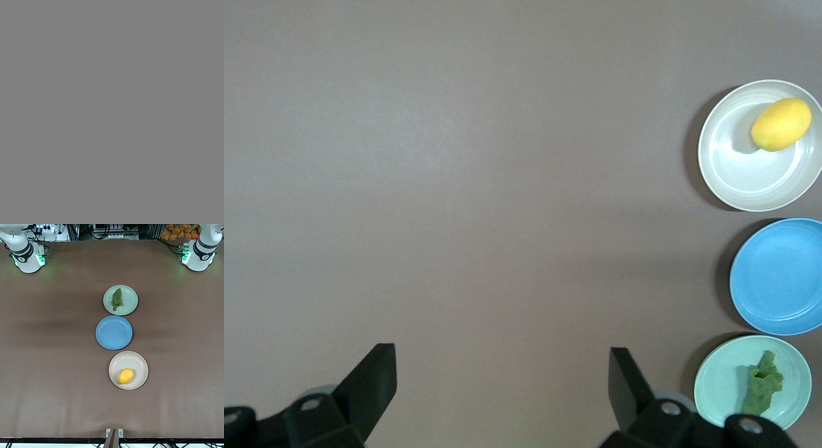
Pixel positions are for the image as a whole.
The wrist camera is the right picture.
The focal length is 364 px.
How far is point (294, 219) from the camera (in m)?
0.599
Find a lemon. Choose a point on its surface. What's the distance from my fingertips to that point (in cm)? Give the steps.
Where the fingertips would meet: at (503, 364), depth ≈ 16.4 cm
Lemon: at (781, 123), depth ≈ 50.3 cm
Forward = object depth − fingertip depth = 50.3 − 16.4 = 33.9 cm
Right of the fingertips ≈ 36.8 cm
Down from the fingertips ≈ -20.9 cm
Distance = √(forward² + right² + down²) = √(33.9² + 36.8² + (-20.9)²) = 54.2 cm
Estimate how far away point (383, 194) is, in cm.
59.0
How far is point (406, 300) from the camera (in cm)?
62.0
